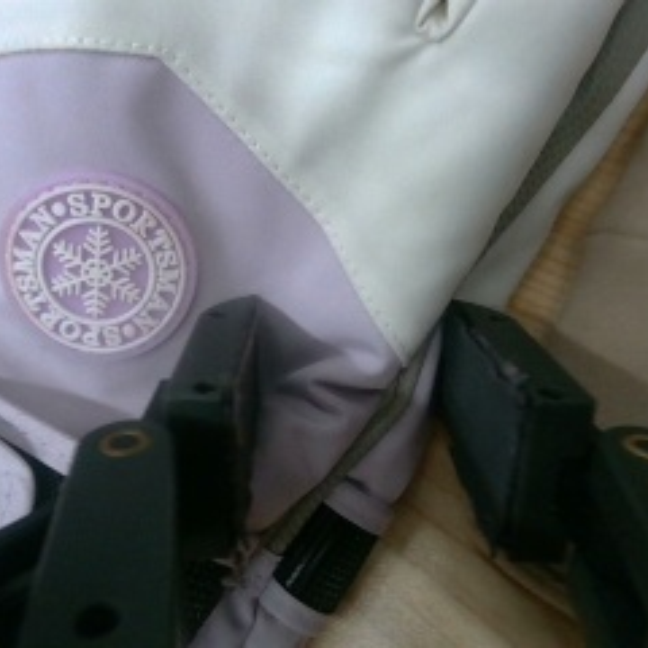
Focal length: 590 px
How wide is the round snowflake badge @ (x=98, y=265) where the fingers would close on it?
about 3.0 cm
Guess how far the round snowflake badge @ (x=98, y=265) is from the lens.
about 9.7 cm
